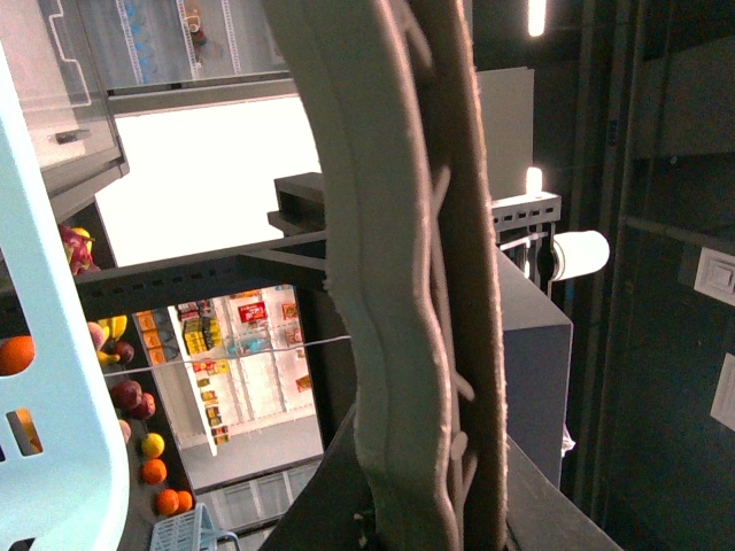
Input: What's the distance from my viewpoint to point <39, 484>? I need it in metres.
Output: Around 0.208 m.
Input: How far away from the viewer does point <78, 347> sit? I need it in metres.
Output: Estimated at 0.200 m.
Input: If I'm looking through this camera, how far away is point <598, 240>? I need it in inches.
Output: Roughly 31.4 in.
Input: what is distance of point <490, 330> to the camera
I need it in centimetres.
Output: It's 6.7 cm away.
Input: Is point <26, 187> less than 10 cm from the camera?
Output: No.
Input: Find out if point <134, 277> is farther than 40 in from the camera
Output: No.
